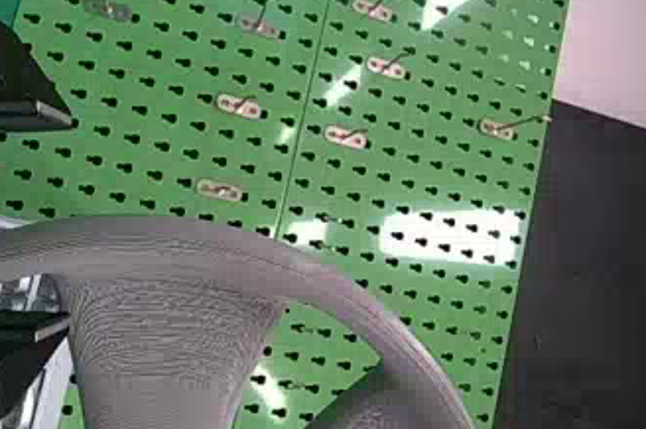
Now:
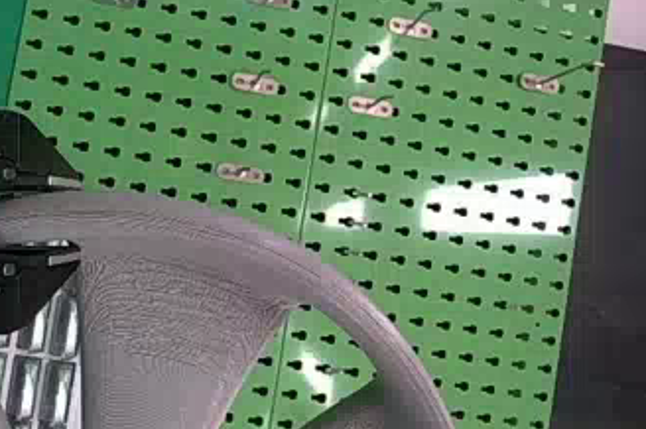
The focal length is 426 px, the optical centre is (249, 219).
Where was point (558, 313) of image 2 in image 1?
[501, 341]
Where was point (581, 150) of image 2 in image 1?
[529, 193]
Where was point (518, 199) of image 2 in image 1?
[473, 233]
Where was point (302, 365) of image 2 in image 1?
[265, 379]
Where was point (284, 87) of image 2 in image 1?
[266, 112]
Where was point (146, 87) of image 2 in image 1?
[133, 100]
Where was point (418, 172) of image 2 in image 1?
[385, 202]
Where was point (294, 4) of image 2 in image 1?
[281, 35]
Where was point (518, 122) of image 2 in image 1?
[476, 163]
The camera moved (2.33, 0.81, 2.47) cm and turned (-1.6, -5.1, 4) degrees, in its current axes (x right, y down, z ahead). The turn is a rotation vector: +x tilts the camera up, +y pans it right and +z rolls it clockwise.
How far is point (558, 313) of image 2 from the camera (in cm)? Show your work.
Same point in image 1: (501, 341)
Lens distortion: small
With the camera's turn undone = (501, 341) rotated by (1.6, 5.1, -4) degrees = (561, 315)
Parallax in x = 561 - 558 = 3 px, too small to triangulate
Depth by eye ~ 75.5 cm
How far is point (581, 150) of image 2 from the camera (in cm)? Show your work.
Same point in image 1: (529, 193)
Lens distortion: small
With the camera's turn undone = (529, 193) rotated by (1.6, 5.1, -4) degrees = (585, 157)
Parallax in y = 157 - 150 = 7 px, too small to triangulate
Depth by eye ~ 75.8 cm
